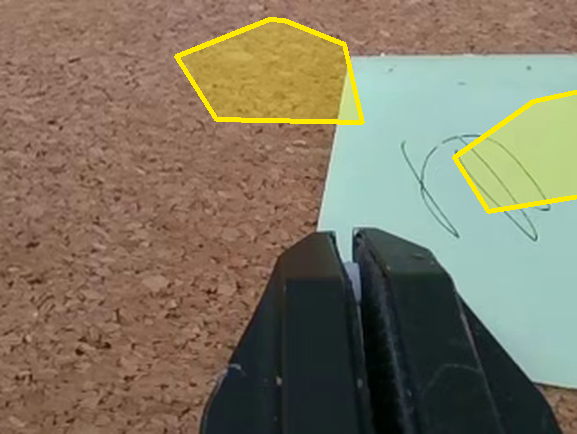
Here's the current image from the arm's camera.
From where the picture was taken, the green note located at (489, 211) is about 118 mm away.
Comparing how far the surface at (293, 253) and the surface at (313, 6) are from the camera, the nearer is the surface at (293, 253).
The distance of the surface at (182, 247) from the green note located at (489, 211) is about 51 mm.
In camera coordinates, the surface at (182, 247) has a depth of 118 mm.
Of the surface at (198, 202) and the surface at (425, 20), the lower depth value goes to the surface at (198, 202).
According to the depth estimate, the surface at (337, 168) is 129 mm from the camera.
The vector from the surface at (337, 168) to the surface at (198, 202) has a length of 26 mm.
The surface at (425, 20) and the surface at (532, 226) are 72 mm apart.
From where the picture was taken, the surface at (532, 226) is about 116 mm away.
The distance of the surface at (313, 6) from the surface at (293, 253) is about 99 mm.
